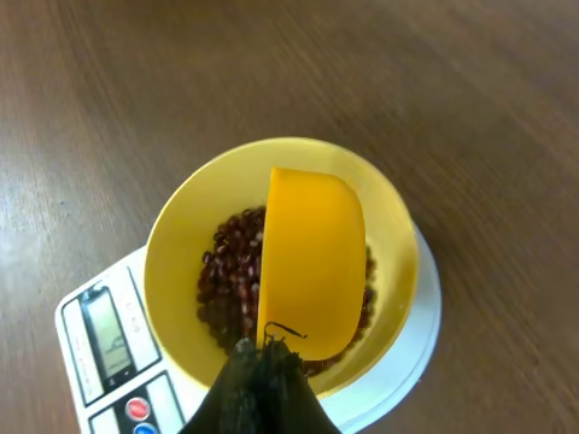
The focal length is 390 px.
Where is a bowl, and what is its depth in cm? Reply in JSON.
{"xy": [224, 188], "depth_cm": 20.8}
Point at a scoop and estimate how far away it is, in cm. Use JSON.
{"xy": [313, 263], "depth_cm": 12.1}
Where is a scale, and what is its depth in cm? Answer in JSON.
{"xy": [136, 397], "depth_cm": 21.8}
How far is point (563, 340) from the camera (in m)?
0.206
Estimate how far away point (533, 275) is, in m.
0.223
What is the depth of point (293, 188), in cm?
12.8
